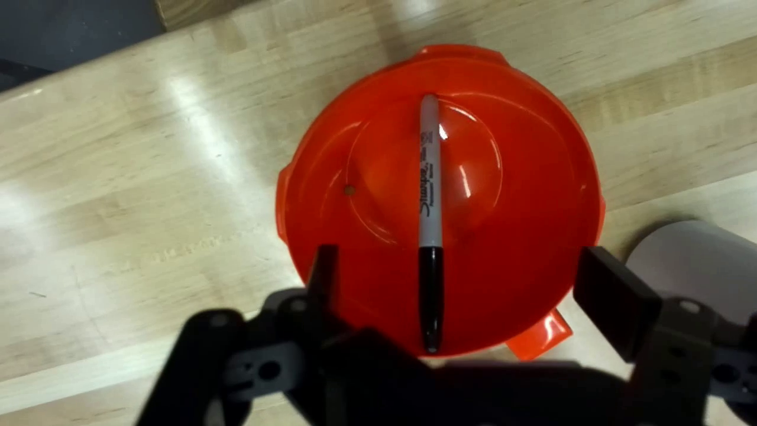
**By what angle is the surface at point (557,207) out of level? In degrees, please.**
73

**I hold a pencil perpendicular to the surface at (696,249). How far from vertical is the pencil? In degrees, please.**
89

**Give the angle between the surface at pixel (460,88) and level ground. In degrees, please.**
72

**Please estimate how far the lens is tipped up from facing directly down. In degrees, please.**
18

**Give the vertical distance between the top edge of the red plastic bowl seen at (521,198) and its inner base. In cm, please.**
7.7

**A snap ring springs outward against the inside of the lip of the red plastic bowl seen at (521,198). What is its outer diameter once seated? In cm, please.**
13.0

